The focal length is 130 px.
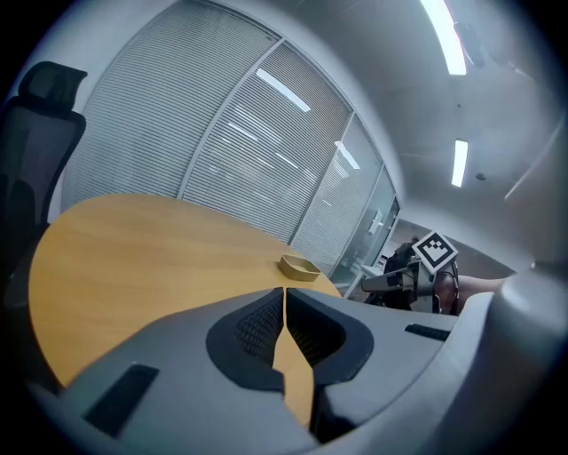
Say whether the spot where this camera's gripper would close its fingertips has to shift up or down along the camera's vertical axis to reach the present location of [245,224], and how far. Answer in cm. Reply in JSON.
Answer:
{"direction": "up", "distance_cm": 7.3}

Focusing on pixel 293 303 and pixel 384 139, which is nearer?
pixel 293 303

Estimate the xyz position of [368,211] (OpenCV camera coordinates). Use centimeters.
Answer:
(167.9, -30.2, 243.6)

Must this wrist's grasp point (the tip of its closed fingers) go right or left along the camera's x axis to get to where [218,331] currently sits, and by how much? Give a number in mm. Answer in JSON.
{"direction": "left", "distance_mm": 40}

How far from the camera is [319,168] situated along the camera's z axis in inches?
57.46

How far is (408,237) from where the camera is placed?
338.8cm

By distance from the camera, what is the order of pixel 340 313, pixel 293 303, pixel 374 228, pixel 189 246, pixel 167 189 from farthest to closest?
pixel 374 228 → pixel 167 189 → pixel 189 246 → pixel 293 303 → pixel 340 313

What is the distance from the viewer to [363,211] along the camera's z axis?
91.03 inches

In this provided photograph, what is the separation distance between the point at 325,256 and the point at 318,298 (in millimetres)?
2157

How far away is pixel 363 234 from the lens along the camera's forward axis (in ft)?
8.598

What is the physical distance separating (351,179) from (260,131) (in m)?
1.456

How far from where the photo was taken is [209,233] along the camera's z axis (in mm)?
544

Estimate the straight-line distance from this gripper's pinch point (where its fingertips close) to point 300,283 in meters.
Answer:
0.434

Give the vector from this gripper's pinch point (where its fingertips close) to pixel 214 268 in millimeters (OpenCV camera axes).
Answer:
(-213, 68, 243)

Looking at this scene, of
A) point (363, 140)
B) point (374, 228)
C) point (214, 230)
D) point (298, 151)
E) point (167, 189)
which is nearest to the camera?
point (214, 230)

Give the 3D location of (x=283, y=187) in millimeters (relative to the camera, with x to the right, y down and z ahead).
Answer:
(-17, -403, 1317)

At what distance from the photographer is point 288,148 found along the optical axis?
1.201 metres

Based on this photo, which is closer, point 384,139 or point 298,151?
point 298,151

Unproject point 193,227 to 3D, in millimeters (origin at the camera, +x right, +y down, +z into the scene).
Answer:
(-395, 4, 509)

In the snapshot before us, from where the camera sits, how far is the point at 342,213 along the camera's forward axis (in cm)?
196.6

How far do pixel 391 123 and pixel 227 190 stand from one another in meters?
3.300

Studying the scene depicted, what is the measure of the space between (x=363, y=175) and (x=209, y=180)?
2212 millimetres

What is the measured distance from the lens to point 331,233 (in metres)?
1.983

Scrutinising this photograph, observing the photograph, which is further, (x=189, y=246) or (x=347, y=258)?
(x=347, y=258)

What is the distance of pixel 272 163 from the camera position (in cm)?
117.6

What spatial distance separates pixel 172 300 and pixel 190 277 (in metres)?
0.084

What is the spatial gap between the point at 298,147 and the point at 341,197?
0.975 meters
